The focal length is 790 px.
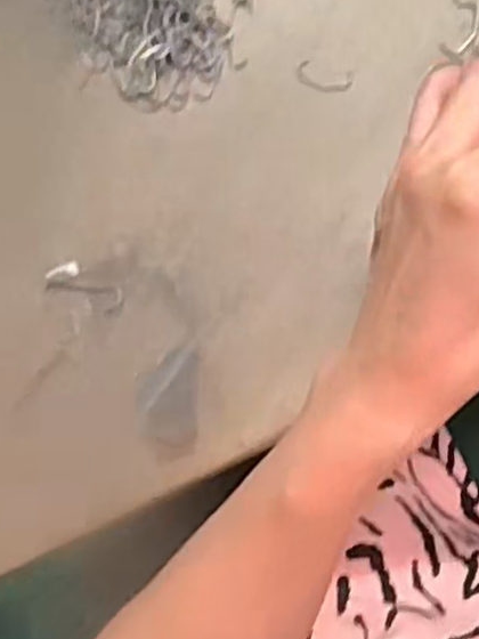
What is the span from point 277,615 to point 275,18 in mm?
322

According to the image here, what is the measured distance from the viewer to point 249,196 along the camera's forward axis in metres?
0.448

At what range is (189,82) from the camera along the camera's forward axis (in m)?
0.459

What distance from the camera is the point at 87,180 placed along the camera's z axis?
0.472 m

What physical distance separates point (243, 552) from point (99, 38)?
1.049 feet

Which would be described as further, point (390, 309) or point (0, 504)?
point (0, 504)

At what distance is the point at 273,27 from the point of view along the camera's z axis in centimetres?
45.2

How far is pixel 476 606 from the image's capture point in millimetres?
475

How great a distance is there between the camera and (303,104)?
445 millimetres

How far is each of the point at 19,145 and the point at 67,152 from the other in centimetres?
3.1

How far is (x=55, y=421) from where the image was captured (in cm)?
45.8

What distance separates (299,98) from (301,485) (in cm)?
25.3

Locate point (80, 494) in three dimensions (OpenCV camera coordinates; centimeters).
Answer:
(-8.3, 9.4, 44.9)

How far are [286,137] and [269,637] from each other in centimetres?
26.5

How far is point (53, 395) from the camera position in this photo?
18.12 inches

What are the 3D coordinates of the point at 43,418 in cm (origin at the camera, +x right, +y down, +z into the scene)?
(-10.5, 5.4, 46.1)

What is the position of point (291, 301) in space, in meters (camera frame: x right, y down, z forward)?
(0.031, -0.010, 0.439)

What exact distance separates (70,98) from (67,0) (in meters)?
0.058

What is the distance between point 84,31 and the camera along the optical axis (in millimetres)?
474
